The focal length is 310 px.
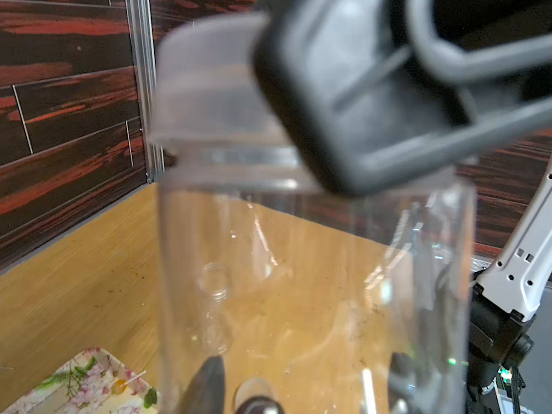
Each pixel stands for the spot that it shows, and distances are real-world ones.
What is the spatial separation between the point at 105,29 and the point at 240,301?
29.86 inches

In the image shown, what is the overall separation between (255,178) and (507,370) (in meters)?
0.48

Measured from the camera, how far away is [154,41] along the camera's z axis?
2.349ft

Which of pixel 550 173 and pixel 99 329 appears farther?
pixel 99 329

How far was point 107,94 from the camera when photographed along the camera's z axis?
68.1cm

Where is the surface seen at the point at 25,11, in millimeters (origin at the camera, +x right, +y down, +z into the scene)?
(-388, -286, 506)

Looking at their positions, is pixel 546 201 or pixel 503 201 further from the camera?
pixel 503 201

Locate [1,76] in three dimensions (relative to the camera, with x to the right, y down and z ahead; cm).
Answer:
(-41.5, -18.7, 50.0)

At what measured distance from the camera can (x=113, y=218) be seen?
0.69 m

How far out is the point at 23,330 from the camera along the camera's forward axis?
0.47 m

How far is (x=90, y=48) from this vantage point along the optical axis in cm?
61.9

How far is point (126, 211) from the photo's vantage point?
72.4 cm

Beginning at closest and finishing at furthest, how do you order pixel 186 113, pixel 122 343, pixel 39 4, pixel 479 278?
pixel 186 113
pixel 479 278
pixel 122 343
pixel 39 4

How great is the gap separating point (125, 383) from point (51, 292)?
21.7 centimetres

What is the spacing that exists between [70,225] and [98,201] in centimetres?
7.4

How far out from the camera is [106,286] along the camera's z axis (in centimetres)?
54.1

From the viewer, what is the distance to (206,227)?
59 millimetres
